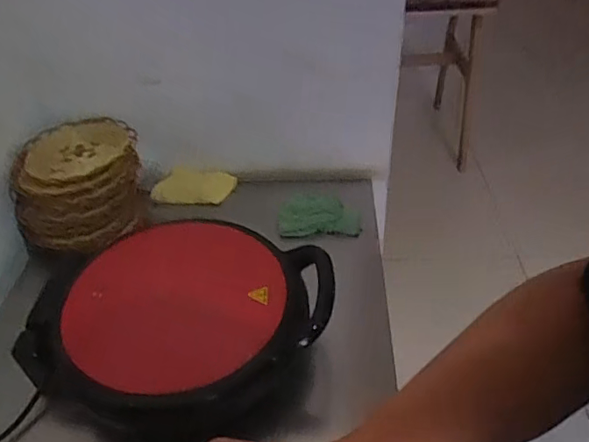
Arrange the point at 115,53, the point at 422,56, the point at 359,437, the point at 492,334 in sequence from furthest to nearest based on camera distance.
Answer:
the point at 422,56 > the point at 115,53 > the point at 492,334 > the point at 359,437

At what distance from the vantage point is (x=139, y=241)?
2.265ft

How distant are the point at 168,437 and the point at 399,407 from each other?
35.5 cm

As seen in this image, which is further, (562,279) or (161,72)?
(161,72)

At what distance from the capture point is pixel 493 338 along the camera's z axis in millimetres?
372

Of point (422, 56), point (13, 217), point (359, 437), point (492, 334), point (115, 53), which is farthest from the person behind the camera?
point (422, 56)

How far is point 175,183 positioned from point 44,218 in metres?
0.229

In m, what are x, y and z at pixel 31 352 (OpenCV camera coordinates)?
(-0.325, 0.163, 0.643)

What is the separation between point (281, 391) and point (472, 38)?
5.929 ft

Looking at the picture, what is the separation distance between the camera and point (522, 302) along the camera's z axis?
0.383 metres

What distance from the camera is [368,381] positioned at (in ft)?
2.621

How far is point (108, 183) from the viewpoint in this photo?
83.5 centimetres

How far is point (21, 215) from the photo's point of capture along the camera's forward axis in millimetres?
893

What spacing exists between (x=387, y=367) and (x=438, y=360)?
454mm

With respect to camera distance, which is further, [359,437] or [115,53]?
[115,53]

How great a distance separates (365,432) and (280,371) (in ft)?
0.986

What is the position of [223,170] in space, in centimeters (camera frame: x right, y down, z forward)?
(-13.7, -9.7, 101.9)

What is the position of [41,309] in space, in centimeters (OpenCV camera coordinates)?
(-37.8, 13.2, 77.8)

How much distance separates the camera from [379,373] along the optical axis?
800 mm

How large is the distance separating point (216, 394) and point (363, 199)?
46.4 centimetres

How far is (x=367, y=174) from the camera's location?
101.9cm

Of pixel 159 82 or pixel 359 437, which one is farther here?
pixel 159 82

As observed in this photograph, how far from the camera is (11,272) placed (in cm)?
90.2
